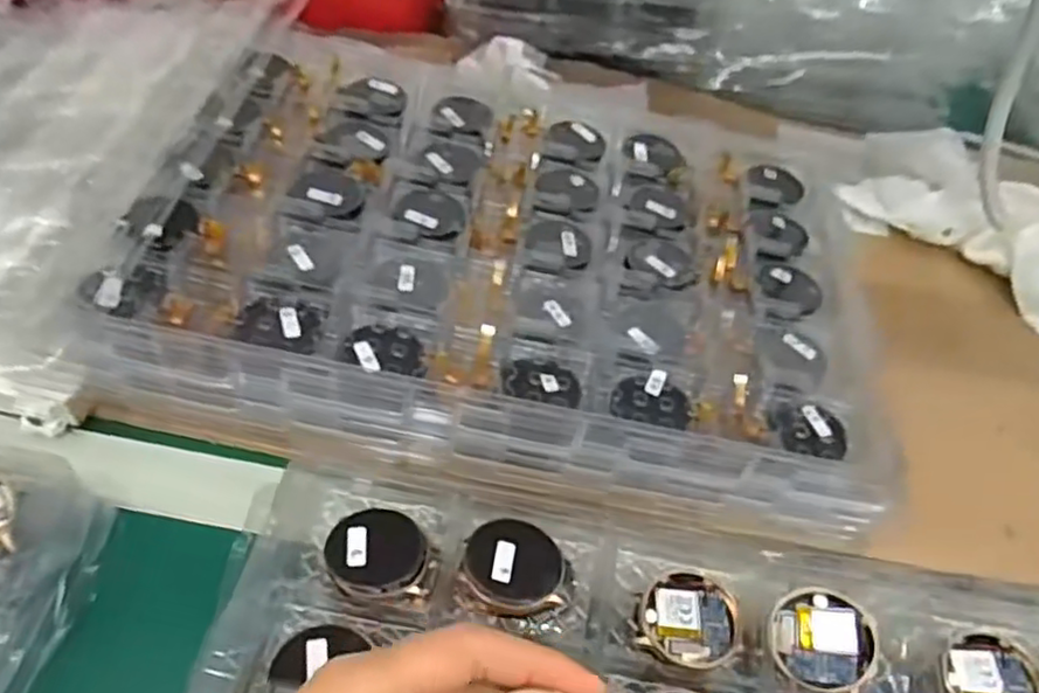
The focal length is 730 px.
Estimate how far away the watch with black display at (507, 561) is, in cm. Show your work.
Opposite edges: (462, 567), (566, 567)
Physical size ≈ 4.6 cm
Size in pixels = 566 − 462 = 104 px
Depth = focal length × physical size / size in pixels = 730 × 4.6 / 104 = 32.3 cm
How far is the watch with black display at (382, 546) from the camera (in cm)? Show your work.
Opposite edges: (322, 551), (429, 551)
Physical size ≈ 4.7 cm
Size in pixels = 429 − 322 = 107 px
Depth = focal length × physical size / size in pixels = 730 × 4.7 / 107 = 32.1 cm
